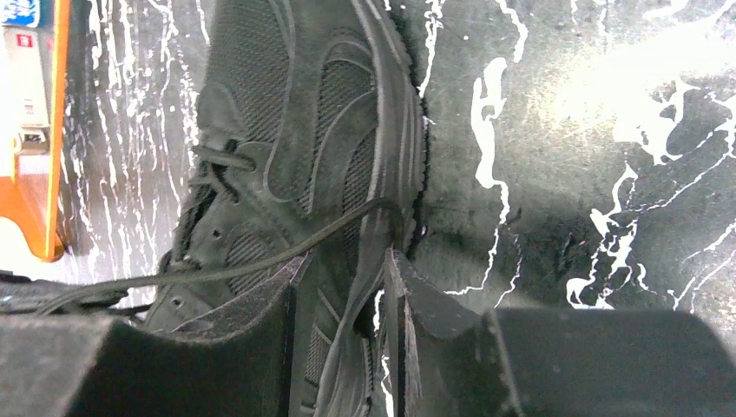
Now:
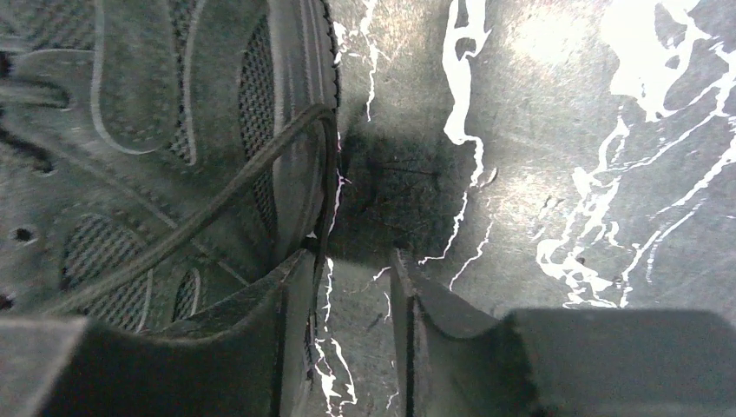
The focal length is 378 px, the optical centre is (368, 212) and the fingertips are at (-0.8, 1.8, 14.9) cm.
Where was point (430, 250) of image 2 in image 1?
[471, 281]
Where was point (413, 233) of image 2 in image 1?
[456, 264]
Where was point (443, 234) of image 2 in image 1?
[480, 266]
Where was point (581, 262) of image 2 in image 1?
[612, 305]
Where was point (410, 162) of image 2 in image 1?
[451, 202]
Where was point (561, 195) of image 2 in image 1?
[582, 235]
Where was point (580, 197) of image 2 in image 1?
[601, 237]
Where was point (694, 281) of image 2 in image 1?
out of view
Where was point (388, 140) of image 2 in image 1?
[435, 184]
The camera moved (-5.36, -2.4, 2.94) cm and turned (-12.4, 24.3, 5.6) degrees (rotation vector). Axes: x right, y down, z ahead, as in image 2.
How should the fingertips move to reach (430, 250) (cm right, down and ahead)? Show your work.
In image 1: (471, 281)
Lens distortion: small
Without the rotation = (471, 281) rotated by (12.4, -24.3, -5.6) degrees = (309, 195)
Parallax in x = 309 - 430 = -121 px
Pixels from centre = 309 - 368 = -59 px
Depth = (focal length * move right - pixels from centre * move ahead) / parallax = (378 * (-5.36) - (-59) * 2.94) / (-121) = (-2026.08 - (-173.46)) / (-121) = -1852.62 / (-121) = 15.3 cm
Right of the camera = (x - centre x) * depth / focal length = (430 - 368) * 15.3 / 378 = 2.5 cm
Down from the camera = (y - centre y) * depth / focal length = (250 - 212) * 15.3 / 378 = 1.5 cm
From the fingertips = (right, down, depth) - fingertips = (2.5, 1.5, 15.3) - (-0.8, 1.8, 14.9) = (3.3, -0.3, 0.4) cm
Between the fingers? maybe
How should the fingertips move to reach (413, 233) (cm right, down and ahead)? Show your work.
In image 1: (456, 264)
Lens distortion: small
Without the rotation = (456, 264) rotated by (12.4, -24.3, -5.6) degrees = (293, 180)
Parallax in x = 293 - 413 = -120 px
Pixels from centre = 293 - 368 = -75 px
Depth = (focal length * move right - pixels from centre * move ahead) / parallax = (378 * (-5.36) - (-75) * 2.94) / (-120) = (-2026.08 - (-220.5)) / (-120) = -1805.58 / (-120) = 15.0 cm
Right of the camera = (x - centre x) * depth / focal length = (413 - 368) * 15.0 / 378 = 1.8 cm
Down from the camera = (y - centre y) * depth / focal length = (233 - 212) * 15.0 / 378 = 0.8 cm
From the fingertips = (right, down, depth) - fingertips = (1.8, 0.8, 15.0) - (-0.8, 1.8, 14.9) = (2.6, -1.0, 0.1) cm
Between the fingers? maybe
